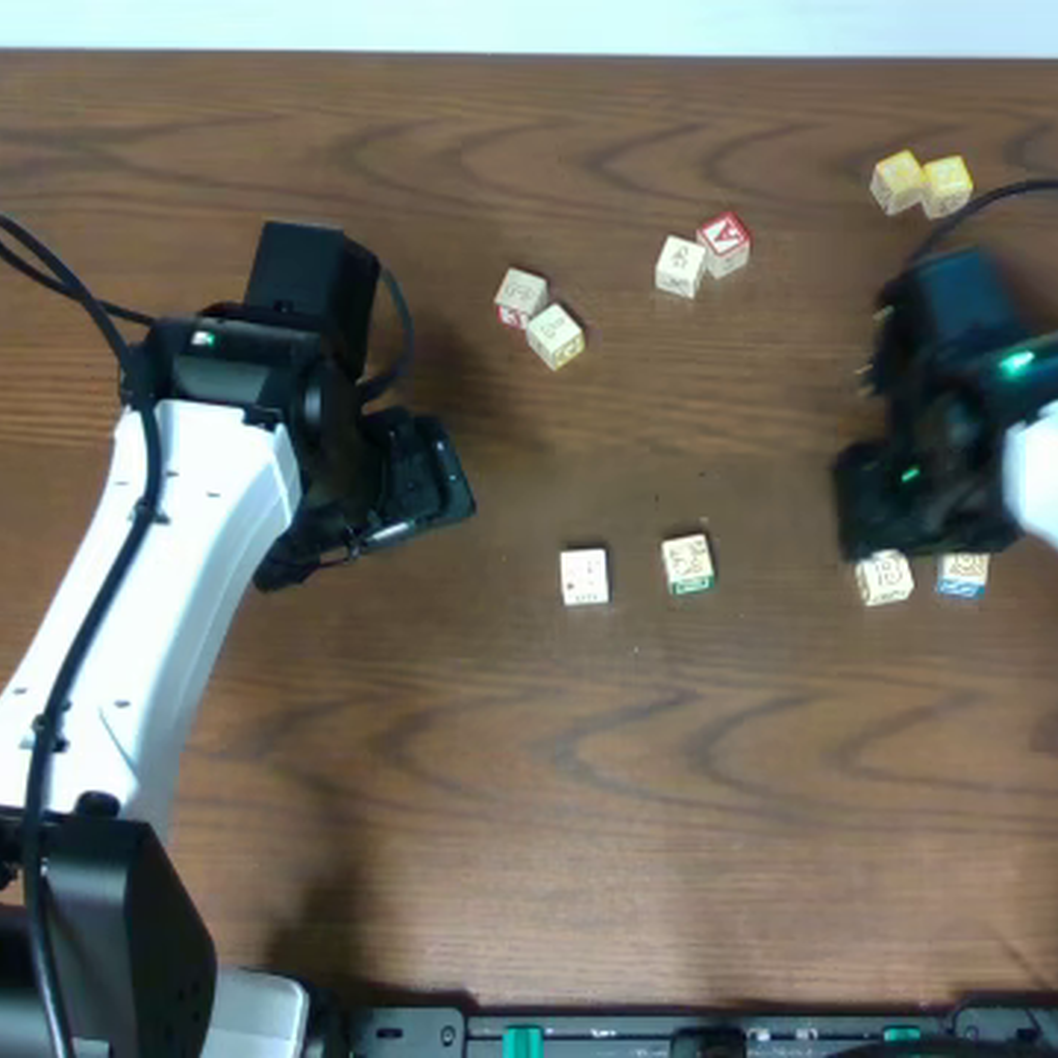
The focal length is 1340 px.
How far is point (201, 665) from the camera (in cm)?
50.1
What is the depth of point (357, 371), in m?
0.659
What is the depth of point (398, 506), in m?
0.722
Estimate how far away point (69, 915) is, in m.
0.408
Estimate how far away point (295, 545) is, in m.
0.721
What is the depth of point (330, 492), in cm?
65.5
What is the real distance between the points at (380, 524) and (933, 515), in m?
0.305
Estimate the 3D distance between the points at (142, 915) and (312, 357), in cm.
24.3
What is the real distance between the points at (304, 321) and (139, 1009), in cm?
31.3
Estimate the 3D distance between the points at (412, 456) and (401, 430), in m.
0.017
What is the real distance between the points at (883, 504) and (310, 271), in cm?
34.9
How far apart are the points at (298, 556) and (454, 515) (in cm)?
8.6
